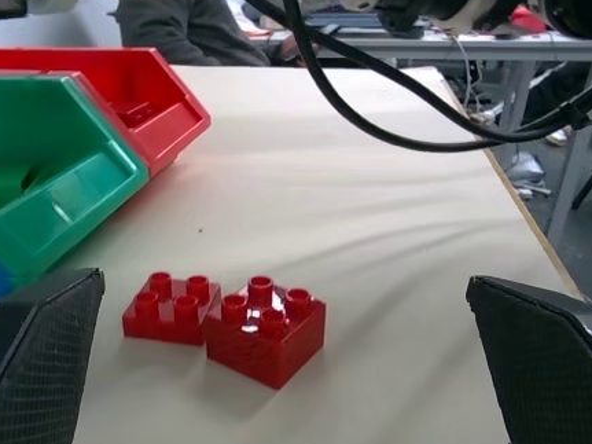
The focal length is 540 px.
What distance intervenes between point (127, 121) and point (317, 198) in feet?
0.432

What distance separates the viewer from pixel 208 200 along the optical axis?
1.128ft

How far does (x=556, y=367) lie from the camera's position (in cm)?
7.6

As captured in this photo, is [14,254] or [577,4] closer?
[14,254]

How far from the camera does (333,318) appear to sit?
0.225 metres

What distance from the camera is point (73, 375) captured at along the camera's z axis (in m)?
0.080

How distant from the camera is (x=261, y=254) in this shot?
274 millimetres

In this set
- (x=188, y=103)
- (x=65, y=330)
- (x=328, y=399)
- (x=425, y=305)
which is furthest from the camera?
(x=188, y=103)

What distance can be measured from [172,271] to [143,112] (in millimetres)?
145

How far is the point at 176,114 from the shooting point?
37.5cm

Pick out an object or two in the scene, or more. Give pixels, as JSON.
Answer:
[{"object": "green bin", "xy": [18, 153]}]

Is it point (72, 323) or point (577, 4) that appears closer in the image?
point (72, 323)

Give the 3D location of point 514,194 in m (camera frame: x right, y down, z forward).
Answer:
(0.137, -0.017, 0.355)

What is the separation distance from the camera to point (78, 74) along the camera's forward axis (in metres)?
0.294

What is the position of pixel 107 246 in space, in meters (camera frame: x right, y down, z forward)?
(-0.102, 0.013, 0.282)

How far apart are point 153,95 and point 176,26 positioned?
0.859 meters

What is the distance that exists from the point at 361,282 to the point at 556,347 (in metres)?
0.176

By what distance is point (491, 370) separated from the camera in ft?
0.318
